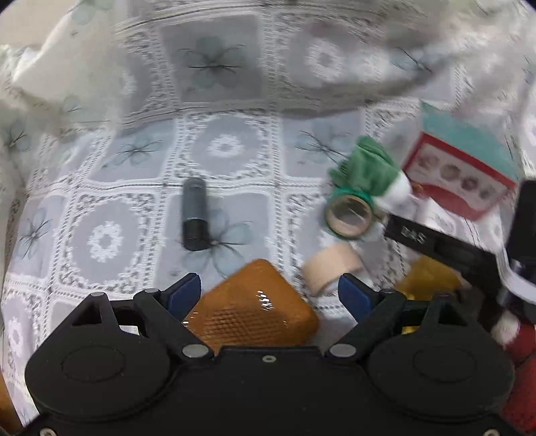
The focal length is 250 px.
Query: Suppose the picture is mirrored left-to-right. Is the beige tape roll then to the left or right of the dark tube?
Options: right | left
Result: left
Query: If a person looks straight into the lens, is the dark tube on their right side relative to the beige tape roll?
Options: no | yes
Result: yes
